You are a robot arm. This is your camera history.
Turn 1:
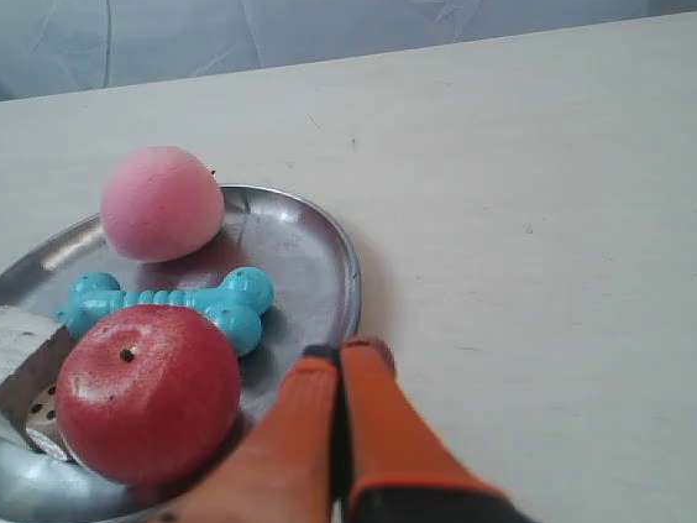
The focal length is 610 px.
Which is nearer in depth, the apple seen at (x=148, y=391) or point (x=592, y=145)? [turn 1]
The apple seen at (x=148, y=391).
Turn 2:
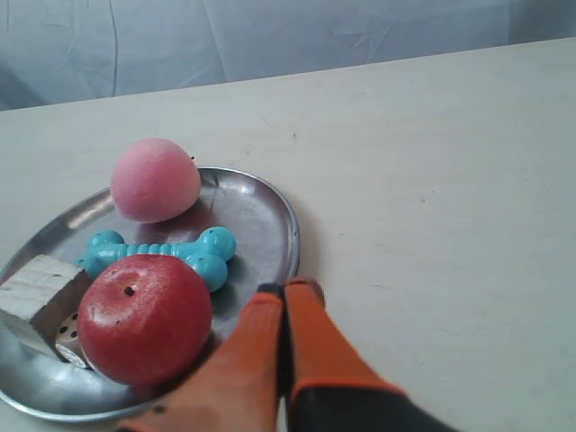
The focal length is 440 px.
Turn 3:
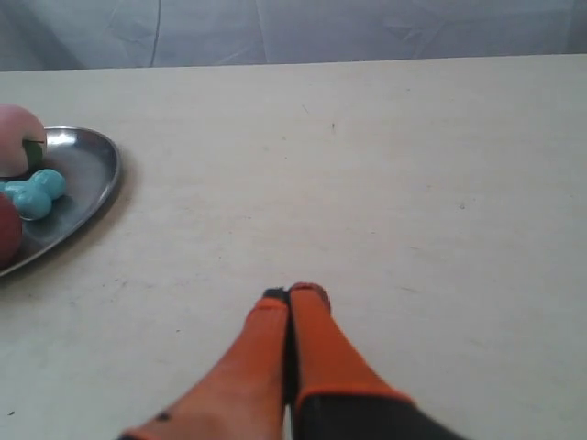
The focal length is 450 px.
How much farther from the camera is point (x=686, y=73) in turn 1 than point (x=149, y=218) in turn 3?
3.2 inches.
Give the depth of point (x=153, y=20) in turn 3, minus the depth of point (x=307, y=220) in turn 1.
15.2 inches.
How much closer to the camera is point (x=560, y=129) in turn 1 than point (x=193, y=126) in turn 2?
4.5 inches.
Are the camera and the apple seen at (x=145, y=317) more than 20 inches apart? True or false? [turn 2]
False.
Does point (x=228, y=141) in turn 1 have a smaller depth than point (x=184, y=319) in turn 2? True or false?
False.
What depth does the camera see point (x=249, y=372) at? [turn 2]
3.0 inches.
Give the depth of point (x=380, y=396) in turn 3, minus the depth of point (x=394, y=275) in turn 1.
-12.3 inches.
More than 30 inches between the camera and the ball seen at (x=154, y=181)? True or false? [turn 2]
False.
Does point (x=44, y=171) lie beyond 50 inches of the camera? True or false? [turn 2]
False.
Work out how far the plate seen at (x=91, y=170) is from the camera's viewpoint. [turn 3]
19.4 inches.
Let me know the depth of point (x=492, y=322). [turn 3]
11.7 inches.
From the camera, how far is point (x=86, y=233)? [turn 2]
17.3 inches.
